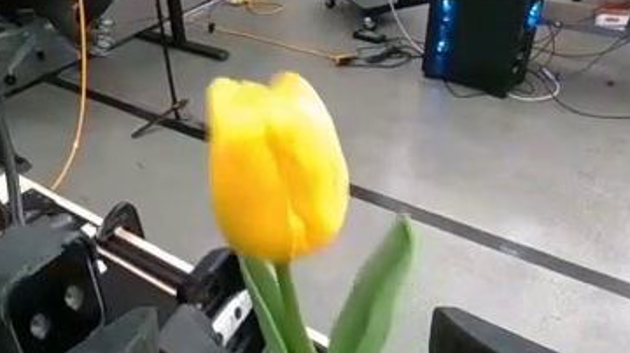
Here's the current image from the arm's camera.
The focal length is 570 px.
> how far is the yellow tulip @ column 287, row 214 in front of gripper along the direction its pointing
The axial distance from the jaws to the yellow tulip @ column 287, row 214 is 1.7 in.
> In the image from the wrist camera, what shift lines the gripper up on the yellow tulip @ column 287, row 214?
Getting the TCP in line with the yellow tulip @ column 287, row 214 takes 0.1 in left and 0.4 in up.
